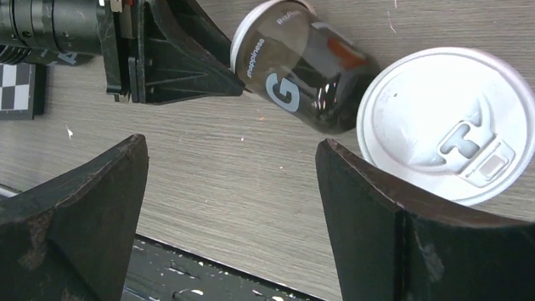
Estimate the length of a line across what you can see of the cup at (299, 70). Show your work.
True span ≈ 6.8 cm
Endpoints: (279, 106), (327, 23)
Apparent span = sqrt((327 - 279)^2 + (106 - 23)^2) = 96 px
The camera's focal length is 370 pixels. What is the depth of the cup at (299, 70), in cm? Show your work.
Depth = focal length * true span / apparent span = 370 * 6.8 / 96 = 26.2 cm
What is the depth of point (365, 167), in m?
0.11
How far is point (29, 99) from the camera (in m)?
0.52
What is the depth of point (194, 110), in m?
0.40
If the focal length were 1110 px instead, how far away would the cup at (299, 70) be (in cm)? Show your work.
Depth = focal length * true span / apparent span = 1110 * 6.8 / 96 = 78.6 cm
